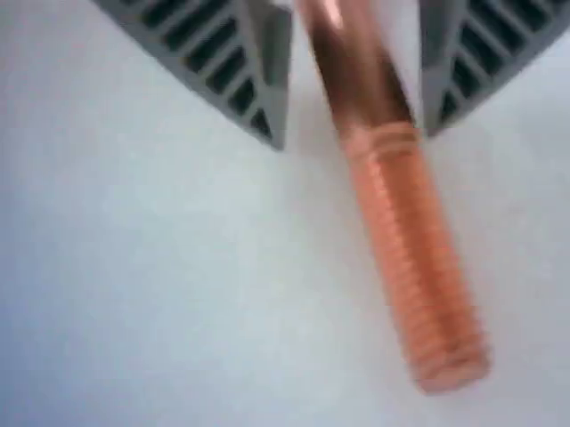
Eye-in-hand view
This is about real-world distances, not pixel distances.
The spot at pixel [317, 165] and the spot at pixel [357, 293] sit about 1.9 inches from each other.
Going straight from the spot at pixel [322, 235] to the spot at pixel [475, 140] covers 2.0 inches.
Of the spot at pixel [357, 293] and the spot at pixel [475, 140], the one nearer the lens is the spot at pixel [475, 140].
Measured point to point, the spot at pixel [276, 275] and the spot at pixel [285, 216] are 0.9 inches apart.
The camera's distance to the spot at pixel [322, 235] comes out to 5.0 inches.
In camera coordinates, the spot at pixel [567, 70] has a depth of 3.9 inches.
